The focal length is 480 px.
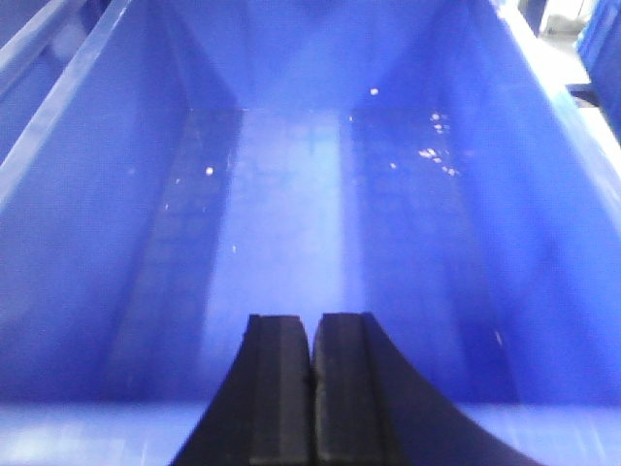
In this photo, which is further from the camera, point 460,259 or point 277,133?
point 277,133

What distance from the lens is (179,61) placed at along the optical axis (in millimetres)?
557

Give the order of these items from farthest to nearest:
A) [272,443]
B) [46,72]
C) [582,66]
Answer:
1. [582,66]
2. [46,72]
3. [272,443]

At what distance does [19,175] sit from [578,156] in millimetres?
323

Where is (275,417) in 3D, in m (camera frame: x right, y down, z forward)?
(-0.006, 0.032, 0.077)

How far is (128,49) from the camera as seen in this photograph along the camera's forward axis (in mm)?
433

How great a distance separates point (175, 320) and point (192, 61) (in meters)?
0.308

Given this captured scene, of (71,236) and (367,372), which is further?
(71,236)

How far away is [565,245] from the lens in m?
0.301

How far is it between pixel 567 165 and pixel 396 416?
274 millimetres

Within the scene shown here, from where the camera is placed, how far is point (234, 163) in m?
0.541

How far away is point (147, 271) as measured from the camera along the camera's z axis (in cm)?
44.1

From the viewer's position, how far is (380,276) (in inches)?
17.14

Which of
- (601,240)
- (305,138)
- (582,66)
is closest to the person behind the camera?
(601,240)

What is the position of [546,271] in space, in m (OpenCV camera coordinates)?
(0.154, 0.036, 0.324)

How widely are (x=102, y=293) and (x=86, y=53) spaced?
186 millimetres

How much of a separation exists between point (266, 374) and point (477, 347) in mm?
337

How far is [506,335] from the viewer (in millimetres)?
384

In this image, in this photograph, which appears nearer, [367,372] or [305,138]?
[367,372]

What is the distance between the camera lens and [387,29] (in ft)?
1.762

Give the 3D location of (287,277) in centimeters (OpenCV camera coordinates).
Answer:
(-2.4, 5.4, 43.5)

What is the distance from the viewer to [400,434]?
0.069 metres

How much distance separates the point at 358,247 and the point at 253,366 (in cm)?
37.2
